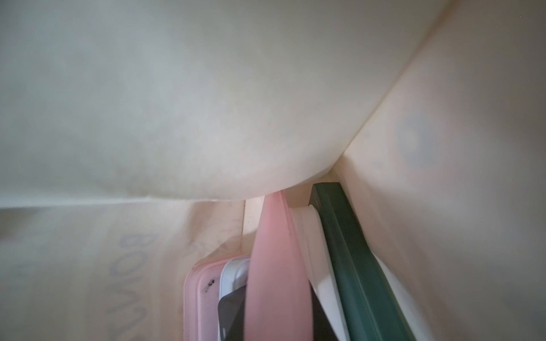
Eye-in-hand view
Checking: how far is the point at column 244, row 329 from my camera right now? Roughly 7.6 cm.
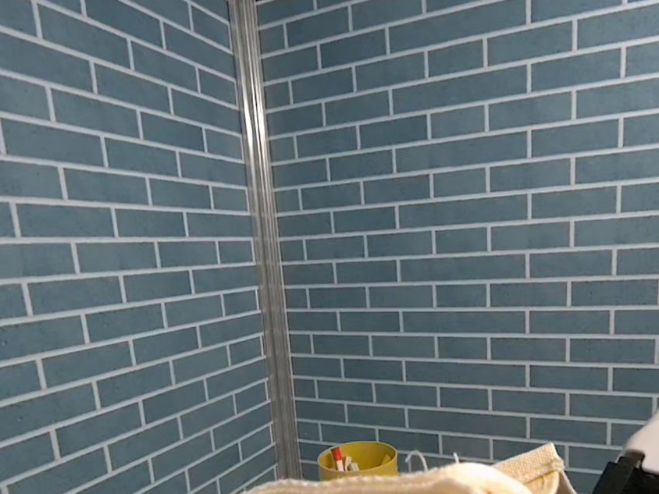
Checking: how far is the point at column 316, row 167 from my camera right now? Roughly 96.6 cm.
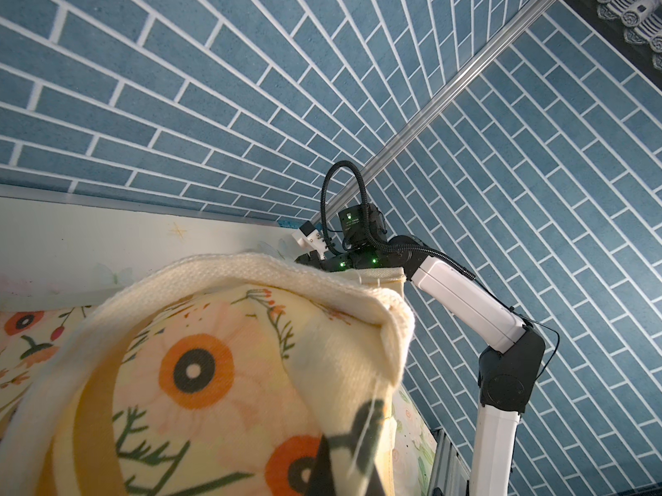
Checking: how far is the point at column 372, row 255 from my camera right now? Roughly 46.5 cm.
